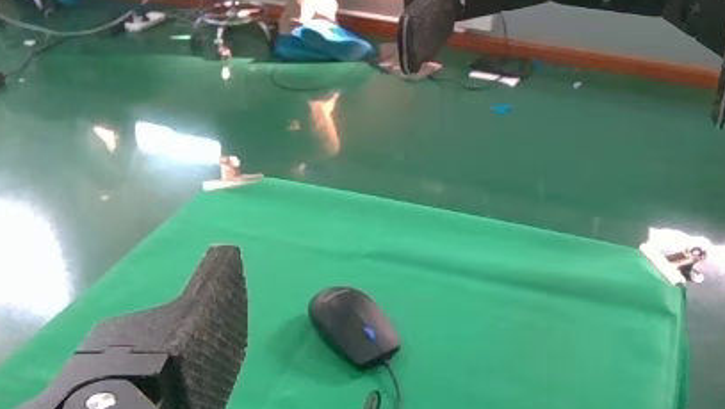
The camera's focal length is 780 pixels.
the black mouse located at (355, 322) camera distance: 0.73 meters.
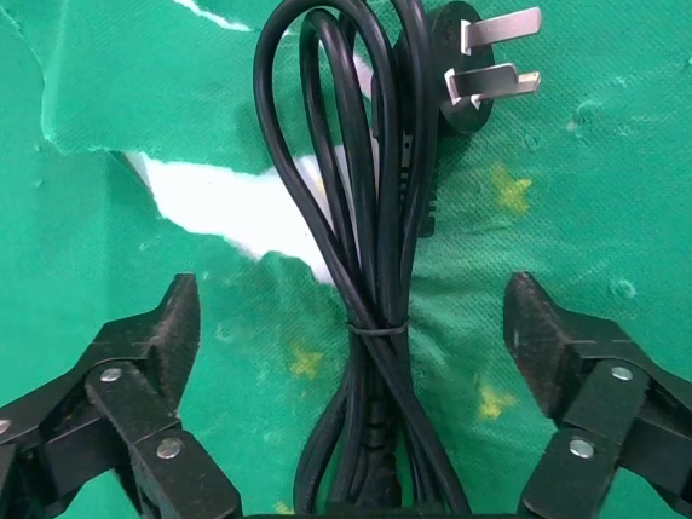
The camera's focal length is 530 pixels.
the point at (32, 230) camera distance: 0.23 meters.
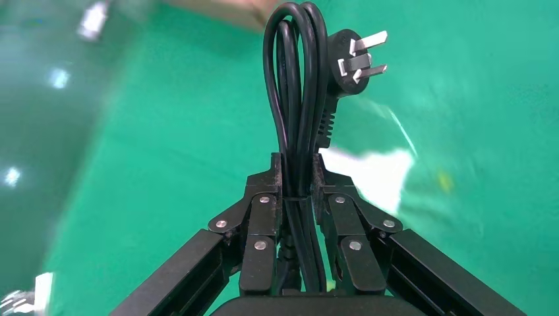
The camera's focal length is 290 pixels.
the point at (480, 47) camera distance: 0.29 meters.
